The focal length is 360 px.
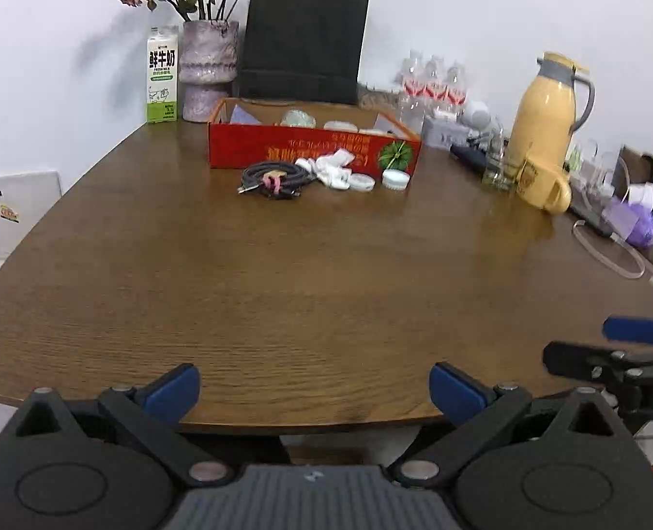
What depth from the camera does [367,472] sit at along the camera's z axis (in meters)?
0.058

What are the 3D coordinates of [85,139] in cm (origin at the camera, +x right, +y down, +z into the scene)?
(-67.1, -35.9, 80.5)

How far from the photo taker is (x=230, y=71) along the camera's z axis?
0.692 m

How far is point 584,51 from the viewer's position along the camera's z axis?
0.762 meters

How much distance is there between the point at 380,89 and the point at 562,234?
1.627 feet

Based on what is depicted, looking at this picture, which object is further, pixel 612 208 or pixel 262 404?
pixel 612 208

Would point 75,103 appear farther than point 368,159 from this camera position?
Yes

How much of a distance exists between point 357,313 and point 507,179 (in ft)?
1.678

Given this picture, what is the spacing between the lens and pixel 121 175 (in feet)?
1.547

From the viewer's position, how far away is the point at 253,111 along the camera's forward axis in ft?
2.202

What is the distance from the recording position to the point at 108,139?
0.819 meters

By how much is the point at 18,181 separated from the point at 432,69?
49.81 inches

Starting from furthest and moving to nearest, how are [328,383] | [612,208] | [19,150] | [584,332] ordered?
[19,150]
[612,208]
[584,332]
[328,383]

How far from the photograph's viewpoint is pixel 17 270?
0.274 meters

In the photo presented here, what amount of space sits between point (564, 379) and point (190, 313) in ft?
1.071

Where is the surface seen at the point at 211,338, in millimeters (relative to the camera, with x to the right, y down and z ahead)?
(-85, 54, 254)

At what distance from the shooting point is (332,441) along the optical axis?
0.215 metres

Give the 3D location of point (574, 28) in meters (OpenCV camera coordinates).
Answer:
(0.759, -0.724, 0.720)

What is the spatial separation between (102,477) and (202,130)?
0.745 meters

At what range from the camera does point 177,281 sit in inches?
11.82

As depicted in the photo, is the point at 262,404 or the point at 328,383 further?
the point at 328,383

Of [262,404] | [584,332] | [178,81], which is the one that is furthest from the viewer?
[178,81]

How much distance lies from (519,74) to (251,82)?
74.0 cm
